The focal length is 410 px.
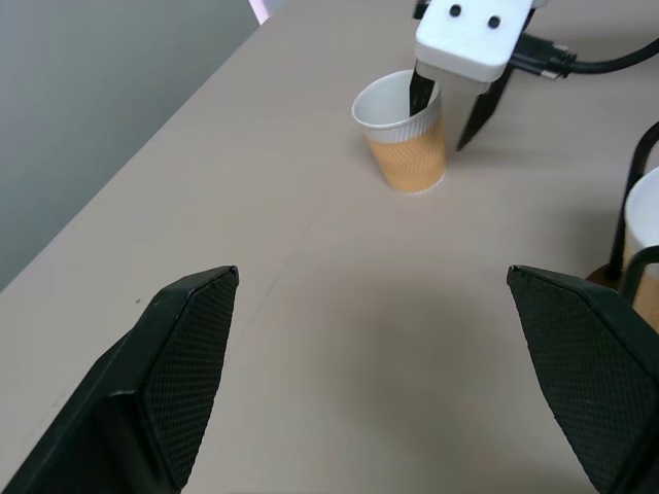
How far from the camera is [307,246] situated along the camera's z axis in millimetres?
381

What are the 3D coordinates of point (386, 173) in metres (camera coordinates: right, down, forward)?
(0.051, -0.068, 0.364)

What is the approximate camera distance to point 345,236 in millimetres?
372

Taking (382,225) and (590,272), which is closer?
(590,272)

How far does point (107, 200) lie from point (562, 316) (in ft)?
2.103

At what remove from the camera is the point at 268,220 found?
1.392ft

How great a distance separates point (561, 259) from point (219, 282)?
0.262 m

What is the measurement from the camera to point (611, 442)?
0.217 feet

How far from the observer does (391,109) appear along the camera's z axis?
0.362m

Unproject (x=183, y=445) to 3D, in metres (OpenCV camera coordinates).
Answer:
(-0.025, 0.034, 0.070)

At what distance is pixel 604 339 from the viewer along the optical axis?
0.223 ft

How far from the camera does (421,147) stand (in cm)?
33.4

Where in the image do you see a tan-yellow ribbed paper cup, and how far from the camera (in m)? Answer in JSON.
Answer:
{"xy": [407, 139], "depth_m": 0.322}

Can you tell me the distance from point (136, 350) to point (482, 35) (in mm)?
212

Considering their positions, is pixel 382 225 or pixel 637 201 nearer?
pixel 637 201

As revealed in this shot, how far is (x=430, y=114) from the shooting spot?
31.6 cm

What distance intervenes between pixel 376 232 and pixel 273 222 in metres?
0.115

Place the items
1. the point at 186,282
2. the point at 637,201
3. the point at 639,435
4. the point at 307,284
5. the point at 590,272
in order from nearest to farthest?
the point at 639,435
the point at 186,282
the point at 637,201
the point at 590,272
the point at 307,284
